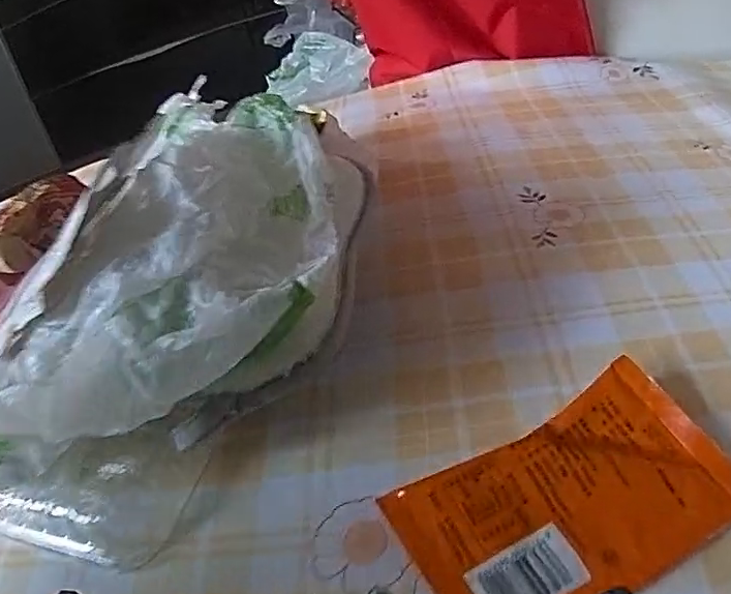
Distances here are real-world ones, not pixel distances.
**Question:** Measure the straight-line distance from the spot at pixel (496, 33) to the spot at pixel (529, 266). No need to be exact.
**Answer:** approx. 34 centimetres

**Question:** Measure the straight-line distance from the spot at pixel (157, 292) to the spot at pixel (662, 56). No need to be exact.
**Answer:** approx. 57 centimetres

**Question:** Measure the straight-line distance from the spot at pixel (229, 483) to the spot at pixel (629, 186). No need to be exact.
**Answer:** approx. 30 centimetres

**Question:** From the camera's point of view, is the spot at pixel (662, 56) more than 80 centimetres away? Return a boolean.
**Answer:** false

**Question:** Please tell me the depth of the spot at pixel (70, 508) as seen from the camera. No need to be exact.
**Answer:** approx. 23 centimetres

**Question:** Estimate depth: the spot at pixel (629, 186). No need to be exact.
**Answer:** approx. 38 centimetres

